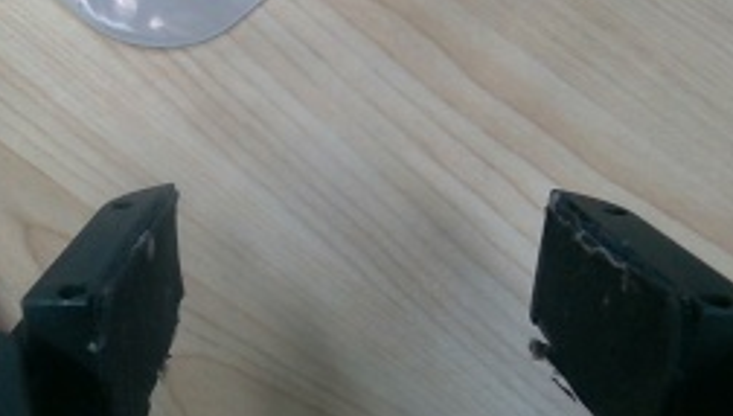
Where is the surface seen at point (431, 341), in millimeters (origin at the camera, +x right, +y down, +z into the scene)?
(15, 31, 152)

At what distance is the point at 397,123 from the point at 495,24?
0.05 metres

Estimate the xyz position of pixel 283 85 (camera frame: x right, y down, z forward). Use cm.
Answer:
(-2.3, -3.3, 16.9)

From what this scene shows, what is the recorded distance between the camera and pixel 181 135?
15.6 centimetres

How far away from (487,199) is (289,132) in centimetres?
5.4

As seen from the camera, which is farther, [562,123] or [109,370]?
[562,123]

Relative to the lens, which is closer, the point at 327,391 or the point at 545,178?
the point at 327,391

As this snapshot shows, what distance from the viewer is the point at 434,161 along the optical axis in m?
0.17

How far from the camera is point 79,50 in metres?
0.16

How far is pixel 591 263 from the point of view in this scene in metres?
0.09

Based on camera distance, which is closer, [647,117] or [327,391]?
[327,391]

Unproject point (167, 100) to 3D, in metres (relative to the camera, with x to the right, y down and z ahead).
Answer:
(-0.052, -0.028, 0.159)

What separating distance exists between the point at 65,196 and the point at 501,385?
0.11 meters

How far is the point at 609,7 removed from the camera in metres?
0.21

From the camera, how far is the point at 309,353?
14.4 cm

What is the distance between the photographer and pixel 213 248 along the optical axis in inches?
5.81

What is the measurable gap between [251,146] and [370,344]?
57mm

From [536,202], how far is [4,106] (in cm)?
13.9

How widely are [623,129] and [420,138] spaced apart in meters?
0.06

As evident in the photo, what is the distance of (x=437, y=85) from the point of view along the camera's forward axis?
0.18 m

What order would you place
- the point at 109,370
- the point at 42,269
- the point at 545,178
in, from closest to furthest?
the point at 109,370 < the point at 42,269 < the point at 545,178

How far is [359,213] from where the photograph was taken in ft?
0.52

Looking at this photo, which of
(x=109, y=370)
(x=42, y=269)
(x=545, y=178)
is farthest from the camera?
(x=545, y=178)
